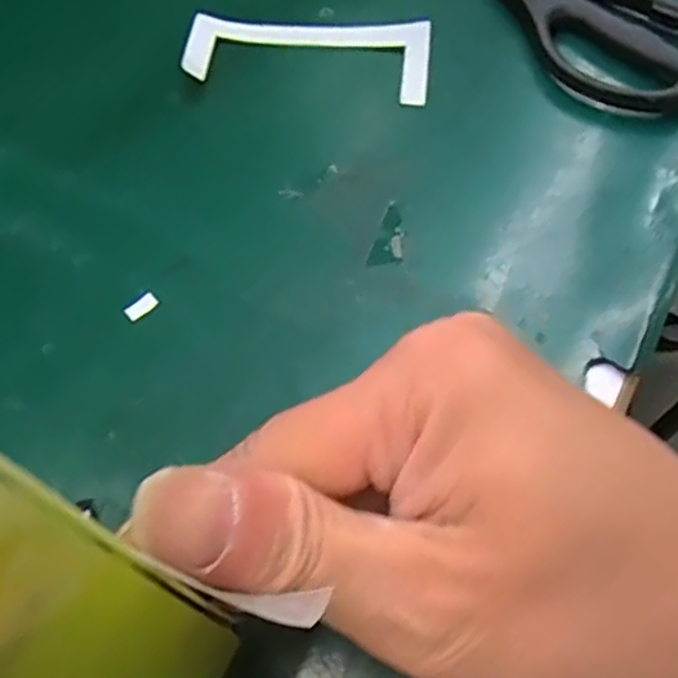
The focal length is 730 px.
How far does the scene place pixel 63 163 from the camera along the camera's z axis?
0.275 m

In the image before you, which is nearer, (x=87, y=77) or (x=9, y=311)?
(x=9, y=311)

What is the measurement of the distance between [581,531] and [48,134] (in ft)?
0.805

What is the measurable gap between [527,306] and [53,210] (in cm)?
17.1

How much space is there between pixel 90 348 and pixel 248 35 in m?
0.150

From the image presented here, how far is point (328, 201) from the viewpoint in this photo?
264mm

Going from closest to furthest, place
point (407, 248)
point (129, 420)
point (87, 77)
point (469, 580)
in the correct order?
point (469, 580)
point (129, 420)
point (407, 248)
point (87, 77)

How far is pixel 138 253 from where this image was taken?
0.835 feet

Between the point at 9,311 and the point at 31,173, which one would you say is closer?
the point at 9,311

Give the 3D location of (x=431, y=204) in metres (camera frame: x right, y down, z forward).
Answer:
(0.033, -0.049, 0.265)

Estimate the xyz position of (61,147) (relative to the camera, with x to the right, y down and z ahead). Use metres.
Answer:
(-0.106, -0.073, 0.279)

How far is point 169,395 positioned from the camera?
236 millimetres

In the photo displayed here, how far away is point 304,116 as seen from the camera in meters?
0.282

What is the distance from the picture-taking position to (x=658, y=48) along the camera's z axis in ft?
0.911

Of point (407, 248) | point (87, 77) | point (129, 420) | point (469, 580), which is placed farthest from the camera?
point (87, 77)

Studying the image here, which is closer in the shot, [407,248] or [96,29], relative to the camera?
[407,248]

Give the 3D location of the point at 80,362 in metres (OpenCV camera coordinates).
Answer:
(-0.083, 0.008, 0.235)

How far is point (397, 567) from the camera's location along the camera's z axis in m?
0.131

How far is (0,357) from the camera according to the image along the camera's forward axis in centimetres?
23.3

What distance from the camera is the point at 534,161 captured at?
0.274 metres

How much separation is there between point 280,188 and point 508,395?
155 millimetres

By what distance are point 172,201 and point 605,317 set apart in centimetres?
15.4

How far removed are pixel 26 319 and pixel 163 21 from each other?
0.147 m
